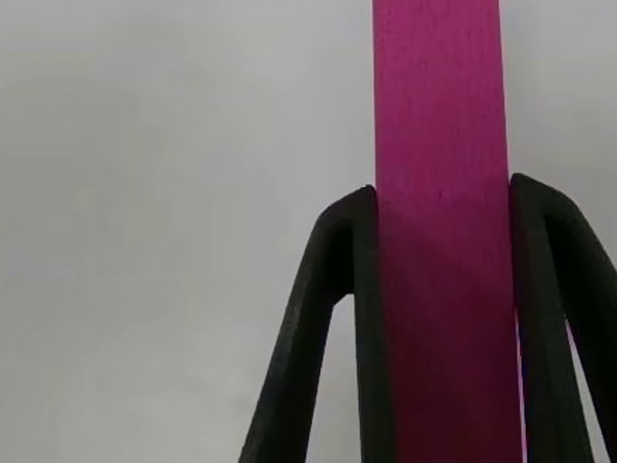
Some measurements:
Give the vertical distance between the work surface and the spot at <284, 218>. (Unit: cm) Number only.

0.0

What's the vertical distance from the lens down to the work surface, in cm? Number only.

21.2

